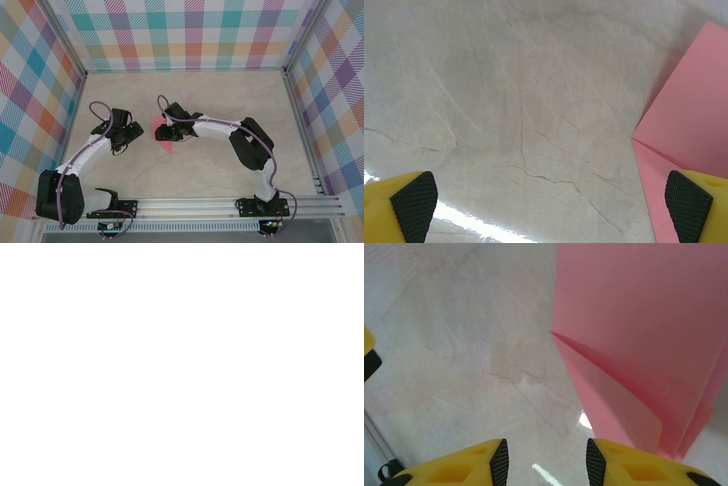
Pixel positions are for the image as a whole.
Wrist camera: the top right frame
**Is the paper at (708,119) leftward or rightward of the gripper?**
right

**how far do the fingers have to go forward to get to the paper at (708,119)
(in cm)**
10.3

